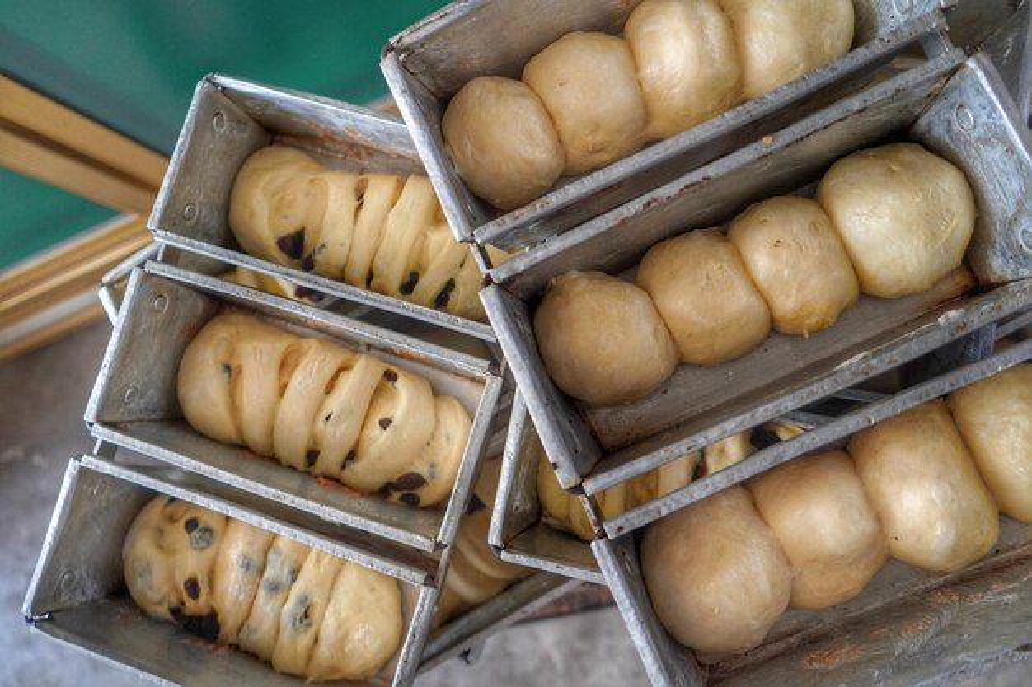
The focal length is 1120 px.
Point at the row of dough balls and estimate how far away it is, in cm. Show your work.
Position in the image: (759, 275)
Opposite edges: (544, 361), (970, 190)
Span in the image = √((970 − 544)² + (361 − 190)²) = 459 px
True span ≈ 21.7 cm
Depth = focal length × true span / span in the image = 1120 × 21.7 / 459 = 52.9 cm
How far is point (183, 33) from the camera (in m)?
0.660
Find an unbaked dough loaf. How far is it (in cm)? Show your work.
Position in the image: (323, 409)
Opposite edges: (185, 359), (459, 462)
Span in the image = √((459 − 185)² + (462 − 359)²) = 293 px
True span ≈ 15.8 cm
Depth = focal length × true span / span in the image = 1120 × 15.8 / 293 = 60.4 cm
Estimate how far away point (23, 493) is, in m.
0.856
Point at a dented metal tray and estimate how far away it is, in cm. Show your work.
Position in the image: (172, 440)
Opposite edges: (109, 348), (478, 463)
Span in the image = √((478 − 109)² + (463 − 348)²) = 387 px
True span ≈ 20.9 cm
Depth = focal length × true span / span in the image = 1120 × 20.9 / 387 = 60.5 cm
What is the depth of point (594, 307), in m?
0.526
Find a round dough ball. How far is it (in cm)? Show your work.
Position in the image: (925, 490)
Opposite edges: (889, 419), (965, 564)
Span in the image = √((965 − 889)² + (564 − 419)²) = 164 px
True span ≈ 7.8 cm
Depth = focal length × true span / span in the image = 1120 × 7.8 / 164 = 53.3 cm
